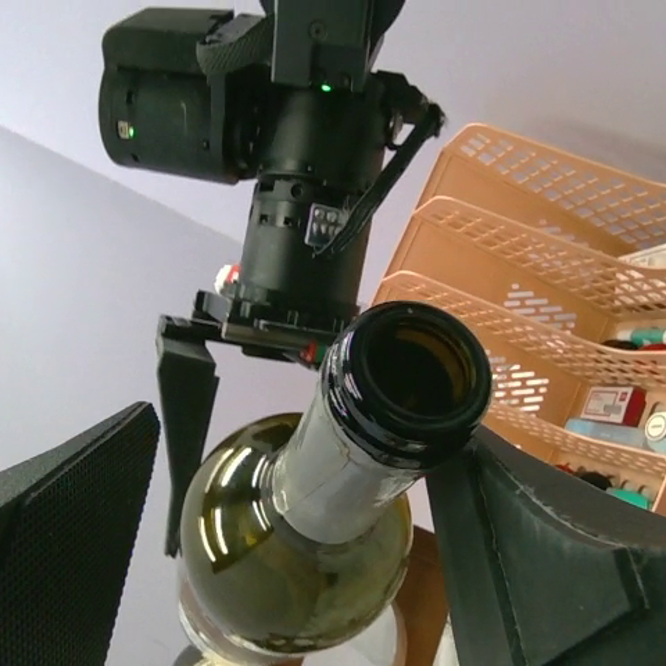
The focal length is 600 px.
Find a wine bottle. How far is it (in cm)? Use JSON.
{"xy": [296, 523], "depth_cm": 15.1}
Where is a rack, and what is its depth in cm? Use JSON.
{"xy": [496, 243], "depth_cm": 62.3}
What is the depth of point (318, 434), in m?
0.120
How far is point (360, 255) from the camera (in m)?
0.273
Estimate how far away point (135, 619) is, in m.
0.627
